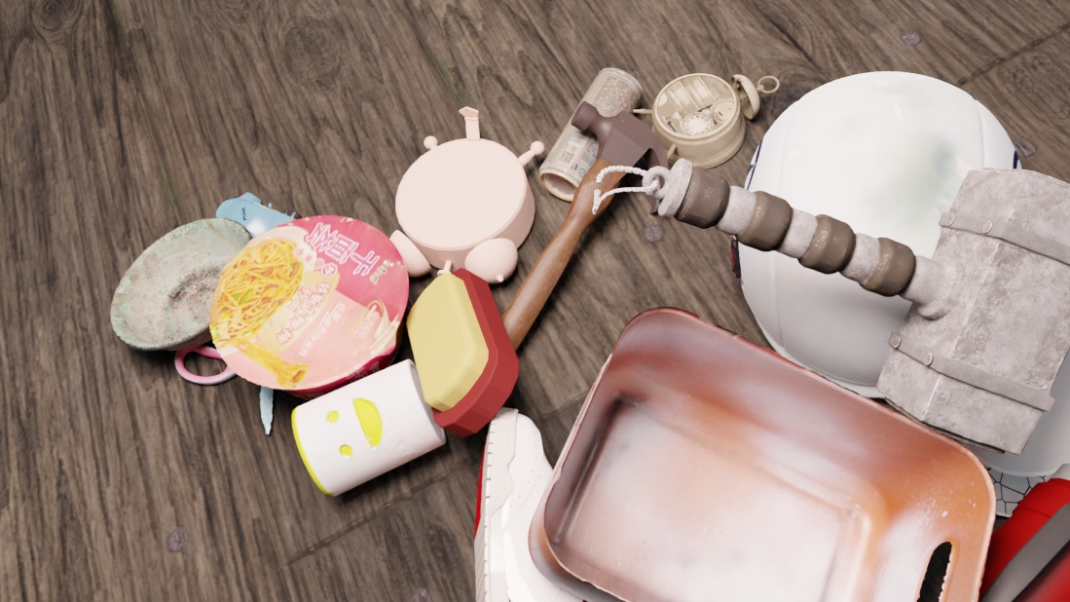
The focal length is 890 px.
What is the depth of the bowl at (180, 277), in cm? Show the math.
Edges: (201, 219), (147, 351)
Real span ~ 14.1 cm
Apparent span = sqrt((201 - 147)**2 + (351 - 219)**2) = 143 px
Depth = focal length * real span / apparent span = 890 * 14.1 / 143 = 87.8 cm
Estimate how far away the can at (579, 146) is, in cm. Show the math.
Edges: (628, 72), (547, 191)
Real span ~ 14.3 cm
Apparent span = sqrt((628 - 547)**2 + (191 - 72)**2) = 144 px
Depth = focal length * real span / apparent span = 890 * 14.3 / 144 = 88.4 cm
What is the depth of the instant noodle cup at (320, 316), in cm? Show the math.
Edges: (210, 306), (407, 306)
Real span ~ 18.2 cm
Apparent span = 407 - 210 = 197 px
Depth = focal length * real span / apparent span = 890 * 18.2 / 197 = 82.2 cm
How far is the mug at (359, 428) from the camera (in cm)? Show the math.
Edges: (302, 462), (428, 405)
Real span ~ 11.8 cm
Apparent span = sqrt((428 - 302)**2 + (462 - 405)**2) = 138 px
Depth = focal length * real span / apparent span = 890 * 11.8 / 138 = 76.1 cm
